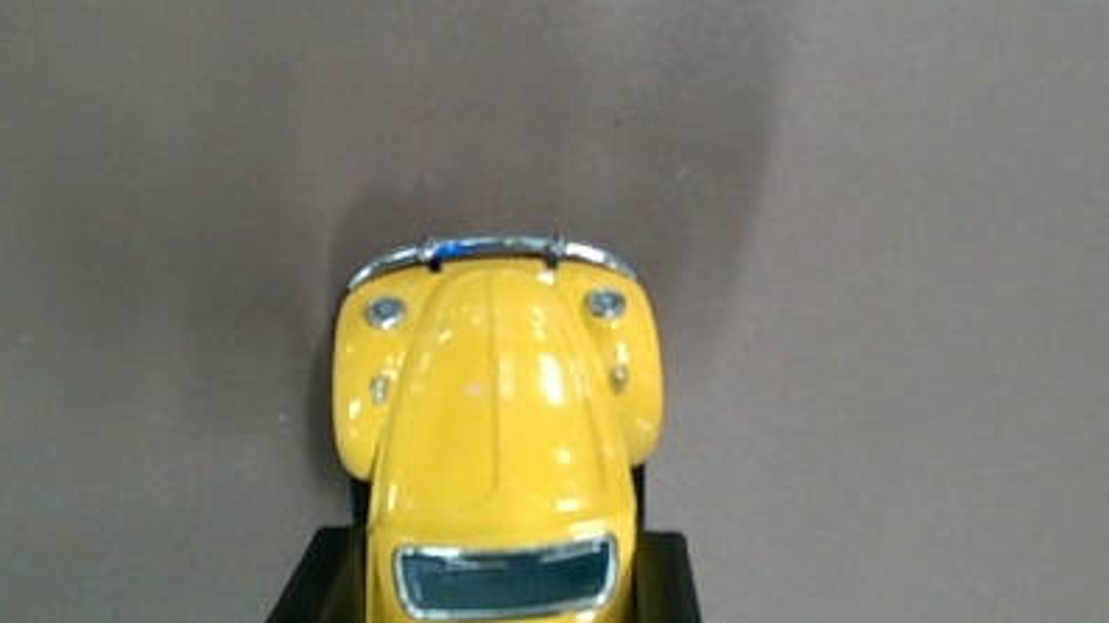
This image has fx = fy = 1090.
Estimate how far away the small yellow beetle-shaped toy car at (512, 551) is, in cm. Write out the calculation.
Physical size ~ 3.4 cm
Opposite edges: (367, 551), (635, 551)
Size in pixels = 635 - 367 = 268 px
Depth = focal length * physical size / size in pixels = 1090 * 3.4 / 268 = 13.8 cm
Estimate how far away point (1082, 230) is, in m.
0.171
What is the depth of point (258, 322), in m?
0.155
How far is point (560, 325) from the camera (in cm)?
14.2
